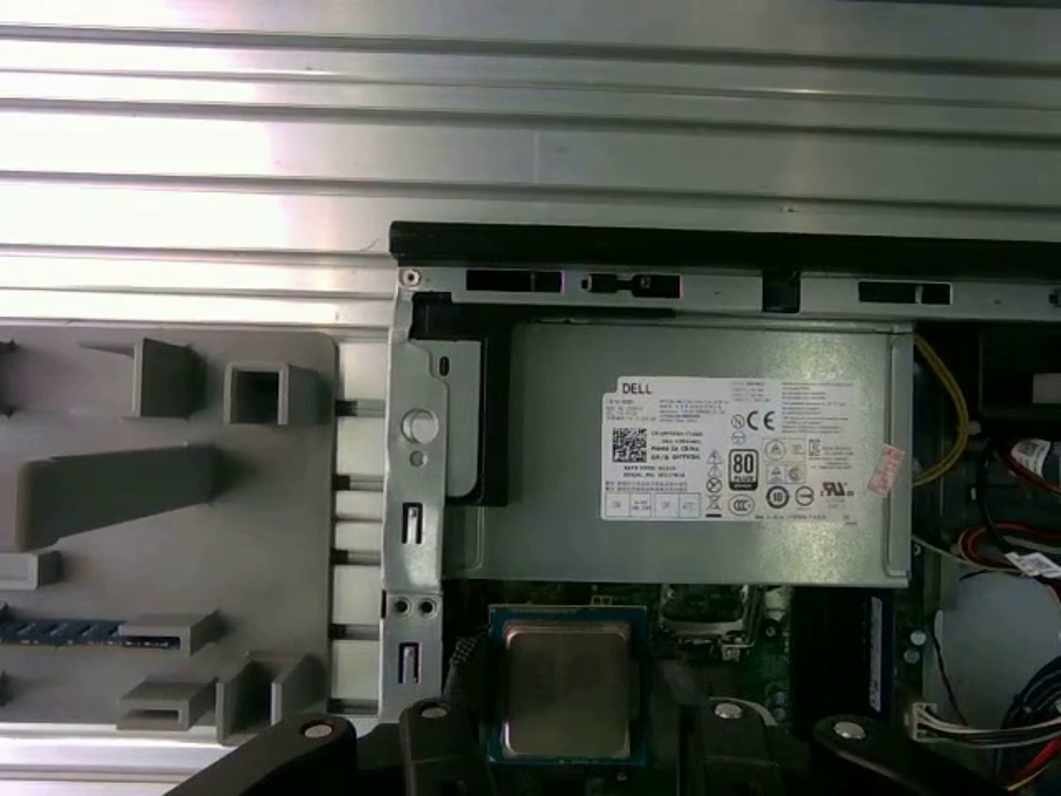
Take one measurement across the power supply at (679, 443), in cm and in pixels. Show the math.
Actual size ≈ 7.8 cm
Edge pixels: (677, 581), (681, 319)
Apparent size = √((681 - 677)² + (581 - 319)²) = 262 px
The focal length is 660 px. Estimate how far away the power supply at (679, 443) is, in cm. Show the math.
Depth = focal length × actual size / apparent size = 660 × 7.8 / 262 = 19.6 cm
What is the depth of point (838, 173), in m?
0.358
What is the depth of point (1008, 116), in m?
0.359
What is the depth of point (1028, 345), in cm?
20.0
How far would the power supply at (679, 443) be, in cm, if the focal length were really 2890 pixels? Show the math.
Depth = focal length × actual size / apparent size = 2890 × 7.8 / 262 = 86.0 cm
